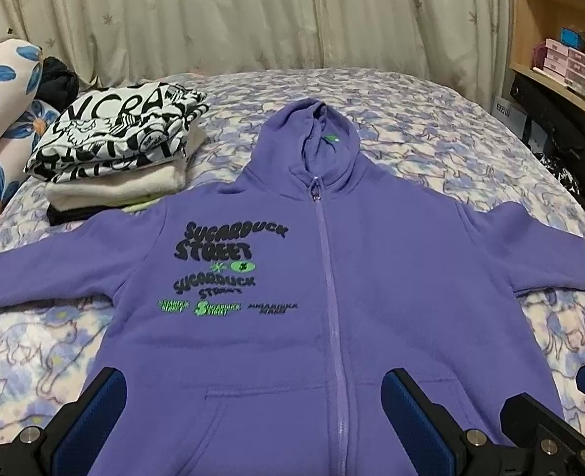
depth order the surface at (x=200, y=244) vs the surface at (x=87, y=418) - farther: The surface at (x=200, y=244).
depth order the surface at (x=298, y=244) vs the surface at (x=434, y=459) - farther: The surface at (x=298, y=244).
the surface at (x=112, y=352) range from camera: 25.0 cm.
